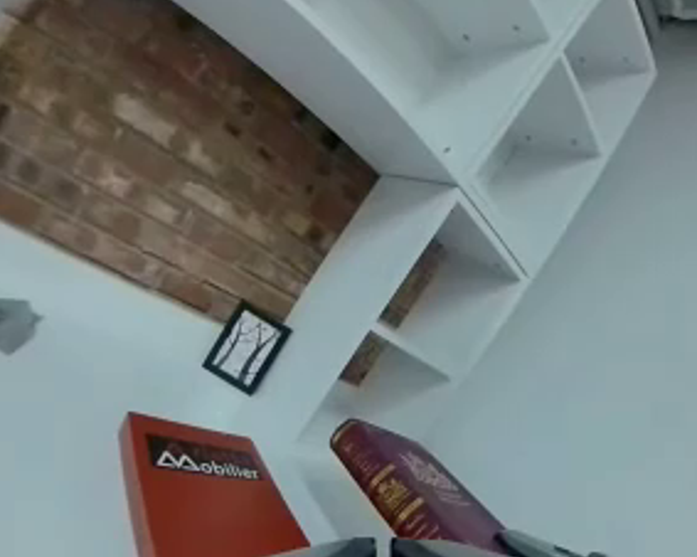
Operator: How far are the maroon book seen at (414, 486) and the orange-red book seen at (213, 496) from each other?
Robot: 21.0 cm
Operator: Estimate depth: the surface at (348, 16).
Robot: 65.2 cm
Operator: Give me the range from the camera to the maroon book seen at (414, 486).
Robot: 33.8 cm
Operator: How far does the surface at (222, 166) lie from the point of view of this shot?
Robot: 70.6 cm
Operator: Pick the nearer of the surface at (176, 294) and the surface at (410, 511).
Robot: the surface at (410, 511)
